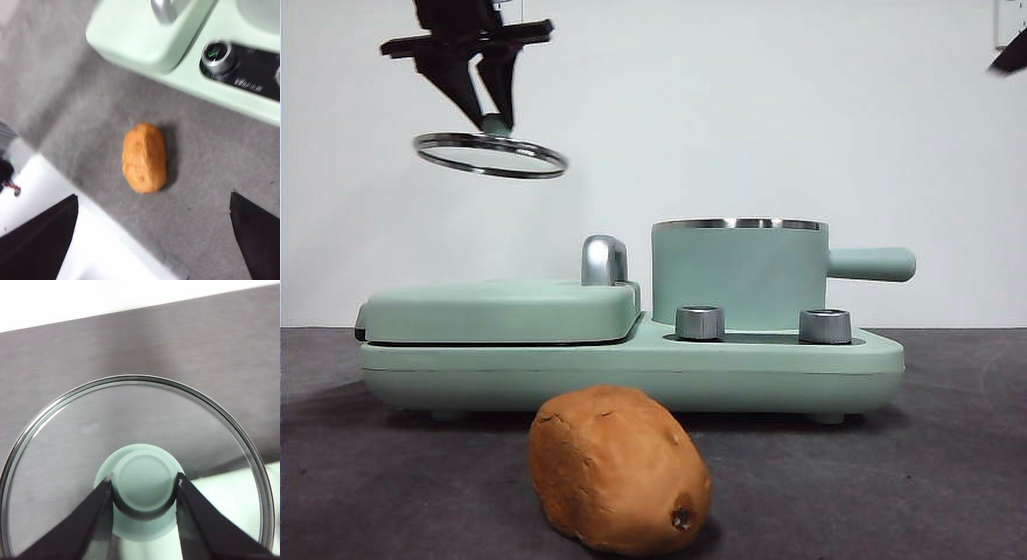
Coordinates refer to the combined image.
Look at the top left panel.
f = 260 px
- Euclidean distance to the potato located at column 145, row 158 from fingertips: 20.3 centimeters.
